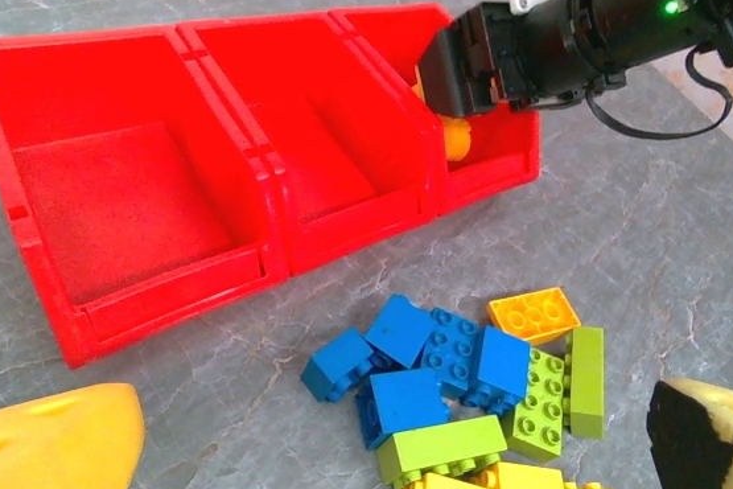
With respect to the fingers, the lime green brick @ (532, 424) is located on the right.
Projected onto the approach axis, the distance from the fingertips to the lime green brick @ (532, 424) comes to 154mm.
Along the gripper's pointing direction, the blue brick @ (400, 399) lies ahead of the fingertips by 140mm.
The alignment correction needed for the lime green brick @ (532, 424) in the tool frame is 84mm to the right and 173mm down.
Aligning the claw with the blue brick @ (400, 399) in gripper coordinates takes 6mm to the right and 140mm down.
